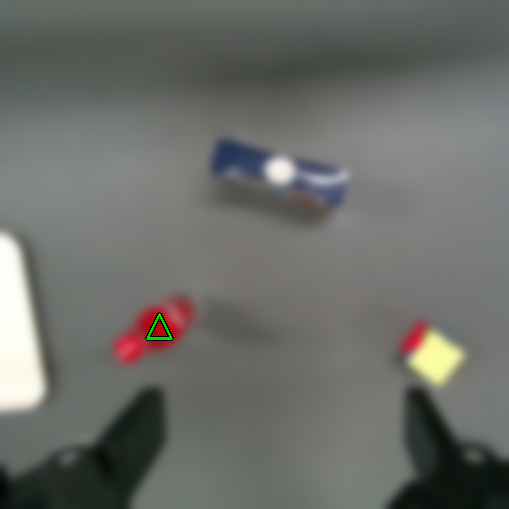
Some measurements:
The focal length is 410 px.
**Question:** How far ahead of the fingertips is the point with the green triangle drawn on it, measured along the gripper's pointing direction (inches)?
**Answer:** 12.3 inches or so.

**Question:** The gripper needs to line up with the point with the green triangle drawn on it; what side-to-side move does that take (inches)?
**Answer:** That's 6.4 inches to the left.

